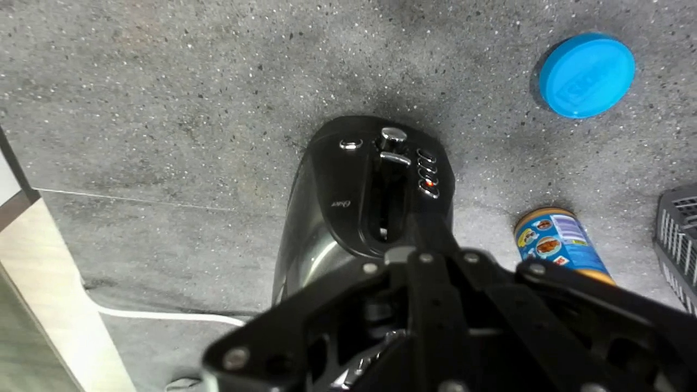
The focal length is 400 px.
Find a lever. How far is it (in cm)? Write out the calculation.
Position in the image: (396, 158)
Edges: (380, 154), (411, 162)
Size in the image = √((411 − 380)² + (162 − 154)²) = 32 px
Physical size ≈ 2.7 cm
Distance from the camera = focal length × physical size / size in the image = 400 × 2.7 / 32 = 33.8 cm
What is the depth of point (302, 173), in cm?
36.4
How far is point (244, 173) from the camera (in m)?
0.45
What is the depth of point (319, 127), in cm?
40.9
